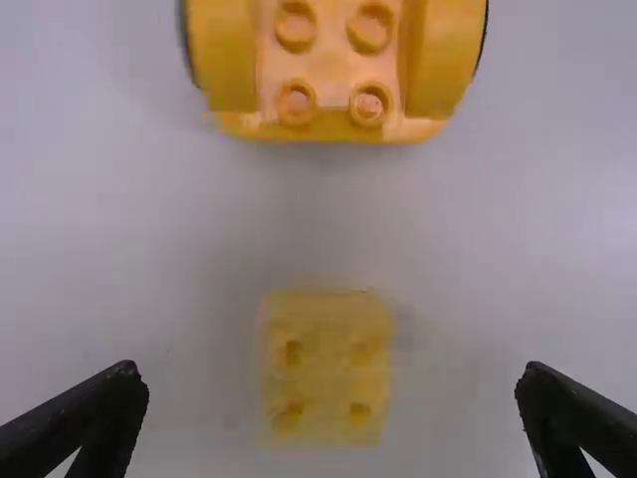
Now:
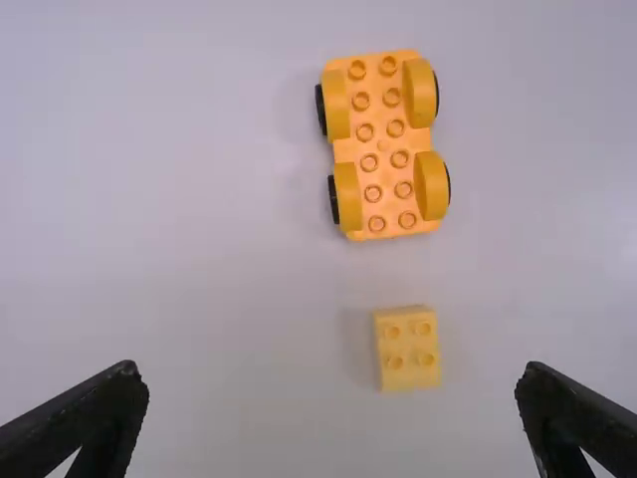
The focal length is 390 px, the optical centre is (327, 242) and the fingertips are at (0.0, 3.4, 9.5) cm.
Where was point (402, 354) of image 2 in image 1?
[312, 392]
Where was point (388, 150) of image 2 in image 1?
out of view
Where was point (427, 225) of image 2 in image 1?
[413, 128]
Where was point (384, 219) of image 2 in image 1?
[314, 94]
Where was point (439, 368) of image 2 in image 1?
[382, 420]
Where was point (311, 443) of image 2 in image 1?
out of view
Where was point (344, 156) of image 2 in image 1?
out of view
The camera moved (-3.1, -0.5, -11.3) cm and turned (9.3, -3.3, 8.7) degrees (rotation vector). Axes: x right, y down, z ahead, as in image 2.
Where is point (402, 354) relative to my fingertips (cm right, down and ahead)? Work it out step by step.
Match in image 1: (312, 392)
Lens distortion: small
Corrected for the turn = (312, 392) rotated by (-9.3, 3.3, -8.7) degrees = (364, 469)
Disparity in y = 469 − 354 = 115 px
Pixels from centre = 469 − 242 = 227 px
Depth = (focal length × move down − pixels from centre × move ahead) / disparity = (390 × (-0.5) − 227 × (-11.3)) / 115 = (-195 − (-2565.1)) / 115 = 2370.1 / 115 = 20.6 cm
Right of the camera = (x − centre x) × depth / focal length = (402 − 327) × 20.6 / 390 = 4.0 cm
Down from the camera = (y − centre y) × depth / focal length = (354 − 242) × 20.6 / 390 = 5.9 cm
From the fingertips = (right, down, depth) − fingertips = (4.0, 5.9, 20.6) − (0.0, 3.4, 9.5) = (4.0, 2.5, 11.1) cm
If I closed now, would that point be between the fingertips? no
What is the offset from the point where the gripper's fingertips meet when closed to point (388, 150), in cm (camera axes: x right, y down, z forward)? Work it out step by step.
Match in image 1: out of view, so can't triangulate
Estimated depth ≈ 19.9 cm
Right of the camera = (x − centre x) × depth / focal length = (388 − 327) × 19.9 / 390 = 3.1 cm
Down from the camera = (y − centre y) × depth / focal length = (150 − 242) × 19.9 / 390 = -4.7 cm
From the fingertips = (right, down, depth) − fingertips = (3.1, -4.7, 19.9) − (0.0, 3.4, 9.5) = (3.1, -8.1, 10.4) cm
If I closed now, would that point be between the fingertips? no
